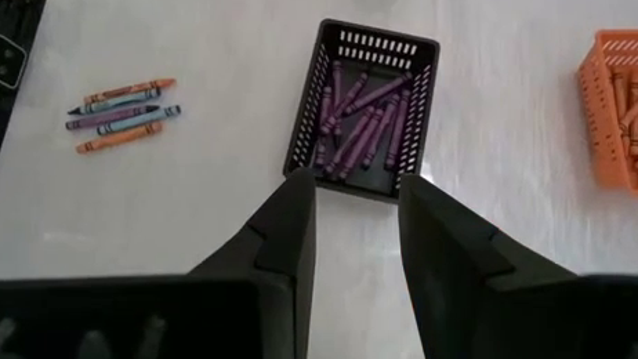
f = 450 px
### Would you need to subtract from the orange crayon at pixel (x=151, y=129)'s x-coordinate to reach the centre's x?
No.

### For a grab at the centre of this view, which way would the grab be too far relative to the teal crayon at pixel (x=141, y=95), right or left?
Right.

